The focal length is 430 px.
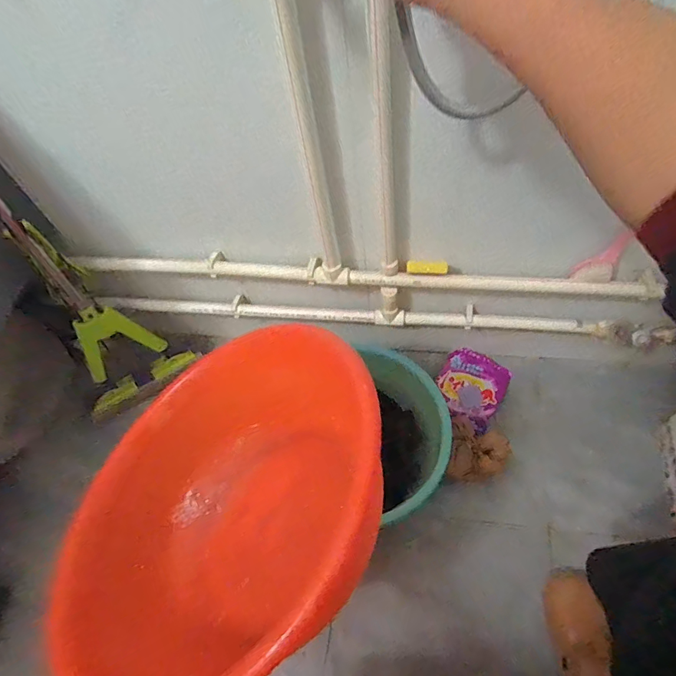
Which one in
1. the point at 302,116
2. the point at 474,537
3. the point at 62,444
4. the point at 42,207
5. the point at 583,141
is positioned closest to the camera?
the point at 583,141

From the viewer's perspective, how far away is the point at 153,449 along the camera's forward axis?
637mm

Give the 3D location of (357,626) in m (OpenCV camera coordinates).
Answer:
(0.036, 0.498, 0.666)

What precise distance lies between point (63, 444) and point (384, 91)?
892 millimetres

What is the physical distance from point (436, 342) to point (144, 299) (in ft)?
2.127

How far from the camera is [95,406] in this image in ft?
3.009

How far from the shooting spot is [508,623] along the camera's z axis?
24.92 inches

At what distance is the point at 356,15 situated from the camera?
1.692ft

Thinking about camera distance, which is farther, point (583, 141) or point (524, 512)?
point (524, 512)

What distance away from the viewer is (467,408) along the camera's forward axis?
0.871 m

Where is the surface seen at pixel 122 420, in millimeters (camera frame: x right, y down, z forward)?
(-474, 195, 968)

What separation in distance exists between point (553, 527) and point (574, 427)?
0.208 metres

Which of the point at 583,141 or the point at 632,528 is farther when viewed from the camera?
the point at 632,528

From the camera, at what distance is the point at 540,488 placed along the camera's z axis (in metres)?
0.765

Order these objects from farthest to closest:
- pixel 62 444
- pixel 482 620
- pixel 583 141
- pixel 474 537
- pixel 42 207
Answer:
pixel 62 444 → pixel 42 207 → pixel 474 537 → pixel 482 620 → pixel 583 141

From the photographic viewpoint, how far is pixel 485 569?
69.2 centimetres

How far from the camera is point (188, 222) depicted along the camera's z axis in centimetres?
80.5

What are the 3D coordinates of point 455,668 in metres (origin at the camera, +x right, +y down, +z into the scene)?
(0.192, 0.537, 0.609)

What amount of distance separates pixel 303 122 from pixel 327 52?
0.251 ft

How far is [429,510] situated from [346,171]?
59.9 cm

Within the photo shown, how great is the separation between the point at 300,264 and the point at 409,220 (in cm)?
21.4

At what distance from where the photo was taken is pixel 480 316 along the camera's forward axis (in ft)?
2.688

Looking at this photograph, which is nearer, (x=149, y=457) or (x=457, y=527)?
(x=149, y=457)
